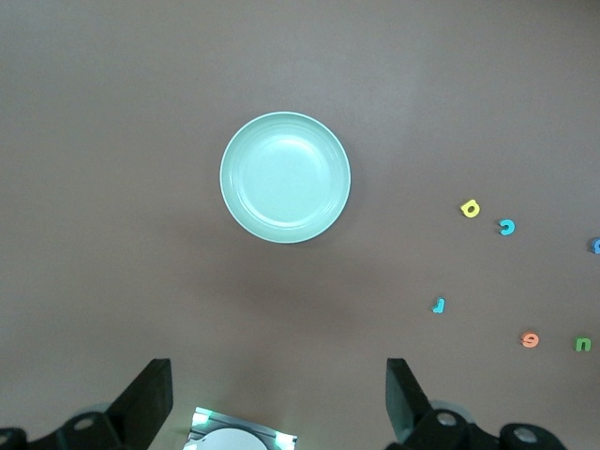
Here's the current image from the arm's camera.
> I'm trying to tell which is farther from the camera, the spot at pixel (439, 50) or the spot at pixel (70, 406).
[A] the spot at pixel (439, 50) [B] the spot at pixel (70, 406)
B
> dist the spot at pixel (439, 50) to the spot at pixel (221, 424)?
[A] 22.8 centimeters [B] 40.9 centimeters [C] 12.7 centimeters [D] 73.3 centimeters
D
> How far is the spot at pixel (289, 375) from where the picture was taken?
[A] 64.7 centimeters [B] 39.2 centimeters
A
> Estimate the real-world distance between the spot at pixel (289, 375) and the spot at pixel (70, 406).
[A] 74.6 centimeters [B] 42.2 centimeters
B
> Find the depth of the spot at pixel (166, 292).
[A] 116.7 centimeters [B] 62.2 centimeters
B
> The spot at pixel (250, 335) is how far from the camera?
[A] 291.5 centimeters [B] 63.3 centimeters [C] 29.5 centimeters [D] 135.8 centimeters
B
> What's the camera depth reading for the spot at pixel (487, 426)?
[A] 34.4 centimeters [B] 18.1 centimeters [C] 9.6 centimeters [D] 65.2 centimeters
D
